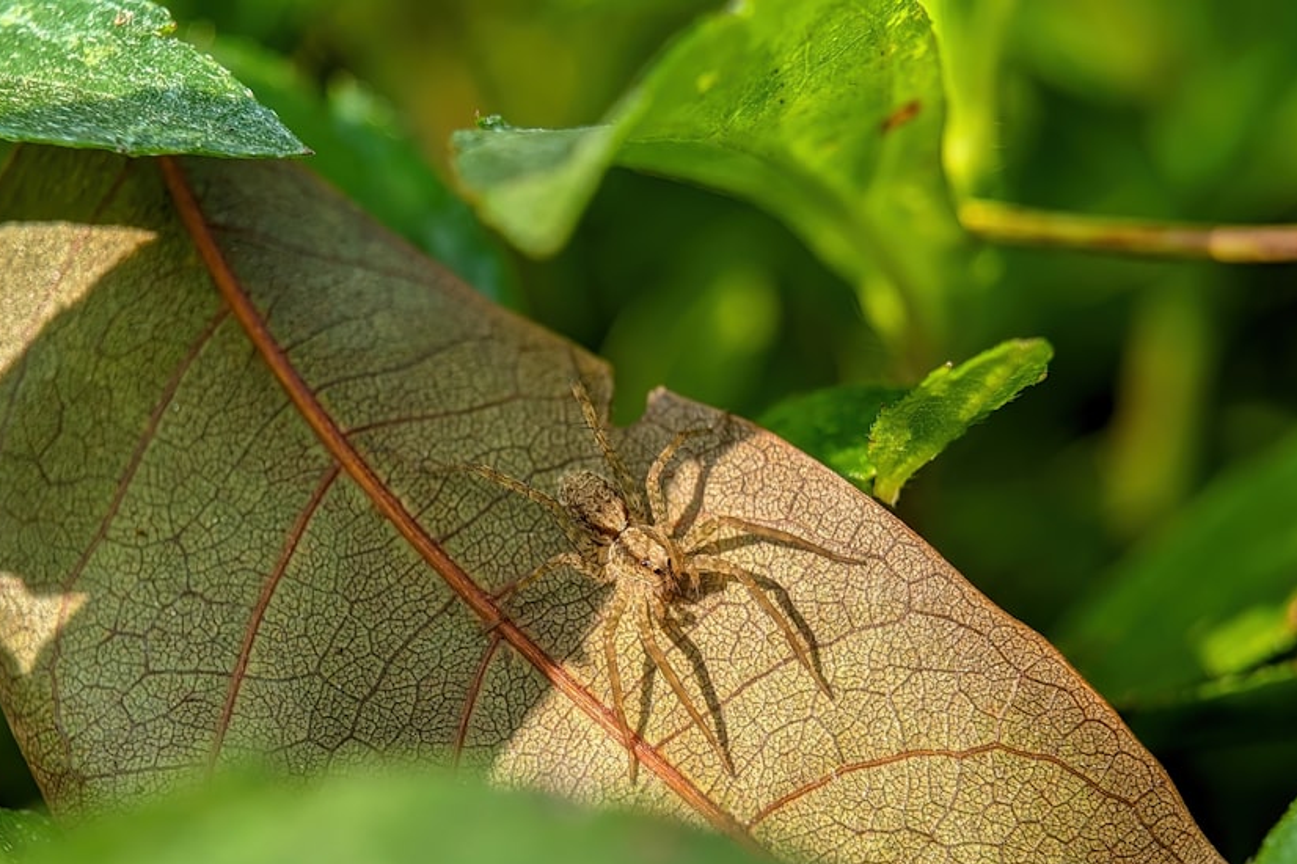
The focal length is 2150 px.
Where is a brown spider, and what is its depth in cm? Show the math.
Position in the image: (650, 558)
Edges: (490, 467), (826, 696)
Size in pixels = √((826 − 490)² + (696 − 467)²) = 407 px
True size ≈ 2.8 cm
Depth = focal length × true size ÷ size in pixels = 2150 × 2.8 ÷ 407 = 14.8 cm
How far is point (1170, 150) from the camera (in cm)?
22.1
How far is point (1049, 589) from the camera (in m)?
0.205
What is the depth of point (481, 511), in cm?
14.3
